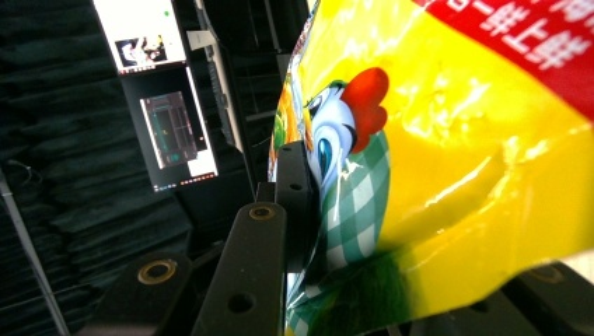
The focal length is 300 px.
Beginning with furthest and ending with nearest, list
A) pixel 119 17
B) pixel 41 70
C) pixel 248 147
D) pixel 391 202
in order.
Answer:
pixel 41 70 > pixel 119 17 > pixel 248 147 > pixel 391 202

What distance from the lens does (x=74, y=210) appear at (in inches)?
94.82

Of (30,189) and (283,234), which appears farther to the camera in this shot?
(30,189)

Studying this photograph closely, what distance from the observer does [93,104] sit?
90.85 inches

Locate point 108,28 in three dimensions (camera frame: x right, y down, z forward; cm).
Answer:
(-101.4, -75.5, 163.2)

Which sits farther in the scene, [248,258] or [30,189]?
[30,189]

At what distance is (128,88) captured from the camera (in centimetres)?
174.1

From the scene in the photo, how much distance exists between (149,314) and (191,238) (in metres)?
2.381

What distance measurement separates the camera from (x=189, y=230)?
240.3cm

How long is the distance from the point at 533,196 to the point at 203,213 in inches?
86.00

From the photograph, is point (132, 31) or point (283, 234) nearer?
point (283, 234)

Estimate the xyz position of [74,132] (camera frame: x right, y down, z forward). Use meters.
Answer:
(-1.698, -0.273, 2.318)

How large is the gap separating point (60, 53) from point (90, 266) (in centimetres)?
168.7

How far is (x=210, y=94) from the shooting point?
5.982ft

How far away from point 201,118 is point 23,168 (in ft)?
5.324

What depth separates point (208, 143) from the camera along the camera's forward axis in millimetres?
1818

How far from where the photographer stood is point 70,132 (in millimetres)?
2313

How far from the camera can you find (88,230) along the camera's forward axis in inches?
96.47

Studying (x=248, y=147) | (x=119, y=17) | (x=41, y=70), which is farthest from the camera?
(x=41, y=70)

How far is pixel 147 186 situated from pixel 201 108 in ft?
3.490

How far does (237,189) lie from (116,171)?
1.128m

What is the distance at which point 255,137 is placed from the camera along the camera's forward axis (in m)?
1.911

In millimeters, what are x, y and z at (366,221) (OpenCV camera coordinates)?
(15, 12, 66)
